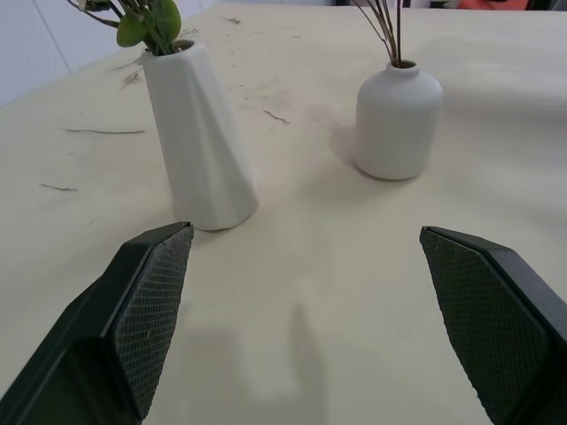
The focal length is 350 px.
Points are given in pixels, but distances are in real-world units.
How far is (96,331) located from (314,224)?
0.760 feet

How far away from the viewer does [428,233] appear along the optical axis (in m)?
0.101

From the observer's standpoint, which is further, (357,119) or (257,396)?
(357,119)

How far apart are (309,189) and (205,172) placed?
0.336ft

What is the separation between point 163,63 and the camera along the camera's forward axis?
199 millimetres

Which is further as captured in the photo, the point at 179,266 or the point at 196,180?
the point at 196,180

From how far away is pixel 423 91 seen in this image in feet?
0.856

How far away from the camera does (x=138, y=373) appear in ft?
0.216

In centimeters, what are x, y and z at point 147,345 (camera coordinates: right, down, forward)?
(-2.7, 2.7, 7.0)

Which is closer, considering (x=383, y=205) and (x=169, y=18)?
(x=169, y=18)

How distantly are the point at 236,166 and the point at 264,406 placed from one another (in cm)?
15.7

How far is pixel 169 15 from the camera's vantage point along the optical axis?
193 mm

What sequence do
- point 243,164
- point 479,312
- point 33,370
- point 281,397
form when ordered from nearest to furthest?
point 33,370
point 479,312
point 281,397
point 243,164

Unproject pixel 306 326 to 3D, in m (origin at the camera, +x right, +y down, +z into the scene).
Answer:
(0.014, 0.070, 0.217)

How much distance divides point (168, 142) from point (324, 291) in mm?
145

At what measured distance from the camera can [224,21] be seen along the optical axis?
2.530 feet

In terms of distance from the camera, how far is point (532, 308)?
0.200 ft

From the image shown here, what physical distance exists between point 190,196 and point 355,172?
15.3cm

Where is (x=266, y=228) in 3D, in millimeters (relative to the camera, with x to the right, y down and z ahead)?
(-14, 12, 282)

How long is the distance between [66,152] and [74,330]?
1.382 feet

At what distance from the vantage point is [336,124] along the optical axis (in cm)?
38.8

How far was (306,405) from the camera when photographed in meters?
0.183

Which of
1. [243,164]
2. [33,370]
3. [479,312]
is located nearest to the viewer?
[33,370]
